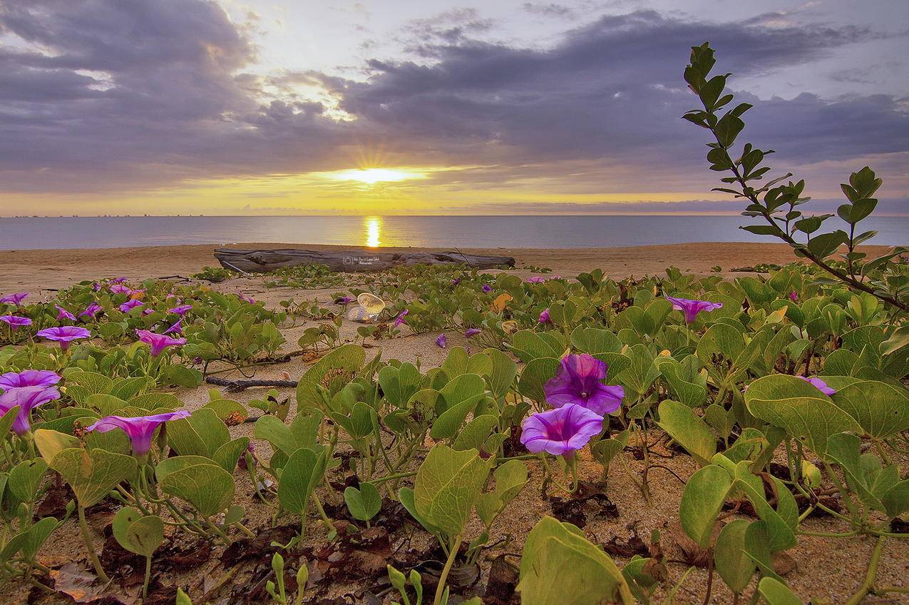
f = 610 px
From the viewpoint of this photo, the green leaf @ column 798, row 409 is 0.320 metres away.
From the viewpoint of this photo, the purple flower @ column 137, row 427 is 0.385 metres away.
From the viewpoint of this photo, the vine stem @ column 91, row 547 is 0.378 metres away.
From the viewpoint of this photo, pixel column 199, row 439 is 0.410 metres away.
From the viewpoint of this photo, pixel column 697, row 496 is 0.295 metres away.
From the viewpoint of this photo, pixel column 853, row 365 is 0.445 metres away.
